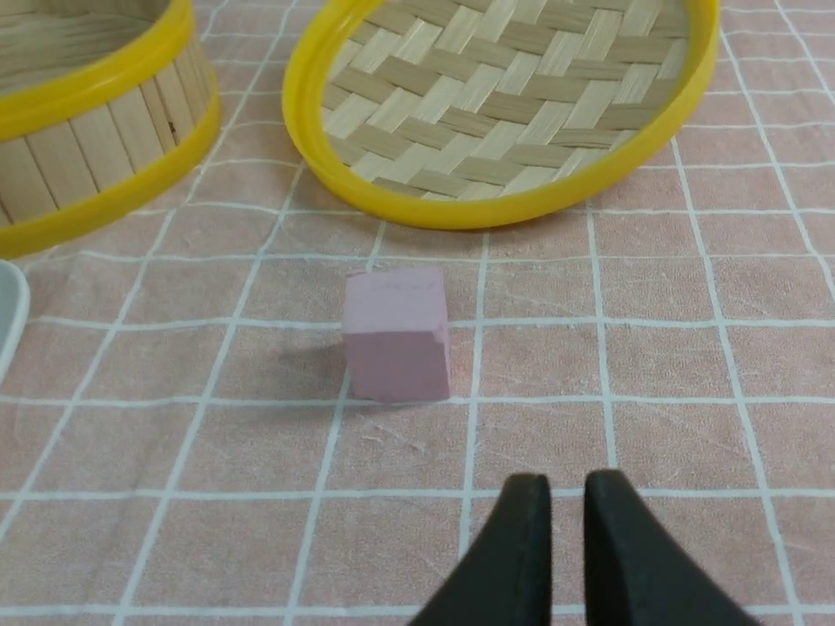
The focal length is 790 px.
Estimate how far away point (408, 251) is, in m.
0.353
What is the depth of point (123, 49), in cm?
35.1
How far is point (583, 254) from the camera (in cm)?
35.0
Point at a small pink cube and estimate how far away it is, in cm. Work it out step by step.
Location: (397, 314)
Edges: (393, 271), (398, 402)
Apparent size = sqrt((398 - 393)^2 + (402 - 271)^2) = 131 px
Physical size ≈ 4.8 cm
Depth = focal length * physical size / apparent size = 790 * 4.8 / 131 = 28.9 cm
